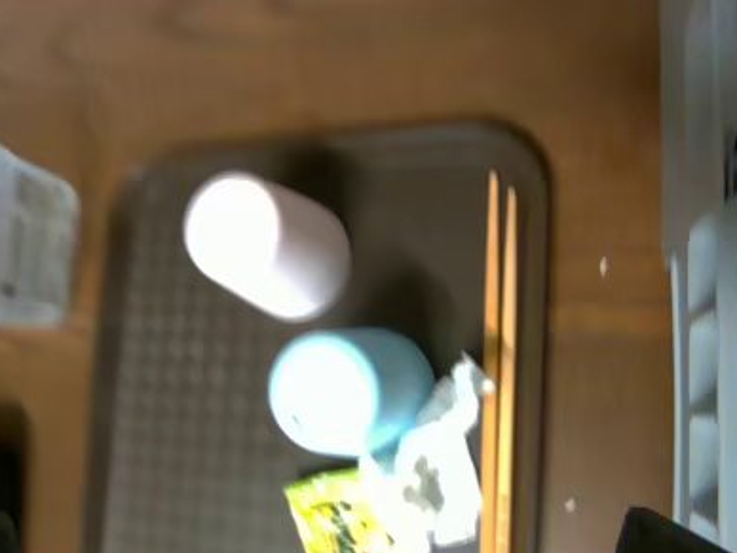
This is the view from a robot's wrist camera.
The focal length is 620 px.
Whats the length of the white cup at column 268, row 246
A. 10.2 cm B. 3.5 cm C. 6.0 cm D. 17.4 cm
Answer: A.
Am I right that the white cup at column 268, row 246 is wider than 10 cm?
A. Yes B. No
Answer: B.
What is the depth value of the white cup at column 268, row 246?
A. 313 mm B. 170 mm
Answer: A.
